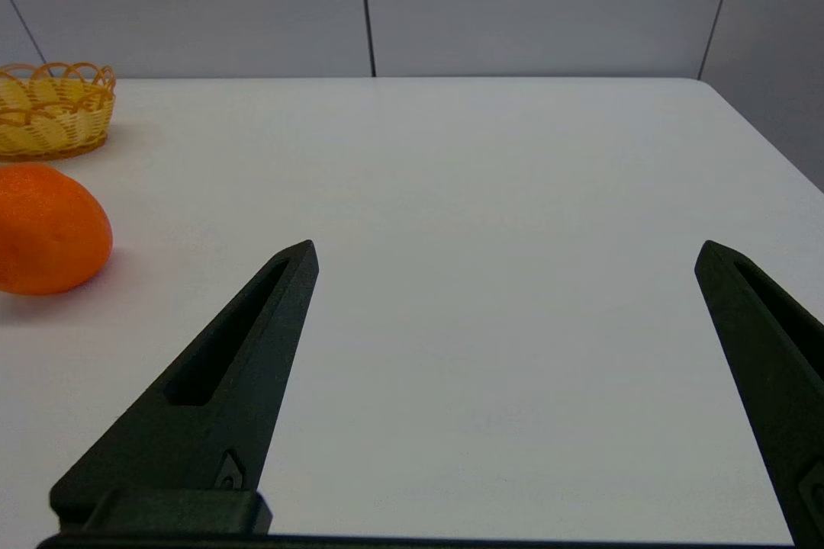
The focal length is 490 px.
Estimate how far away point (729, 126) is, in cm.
50.0
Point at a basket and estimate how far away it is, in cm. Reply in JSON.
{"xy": [49, 111], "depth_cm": 45.6}
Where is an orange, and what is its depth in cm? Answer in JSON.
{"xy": [40, 222], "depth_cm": 28.9}
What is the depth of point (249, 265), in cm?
34.8
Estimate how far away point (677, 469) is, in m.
0.230
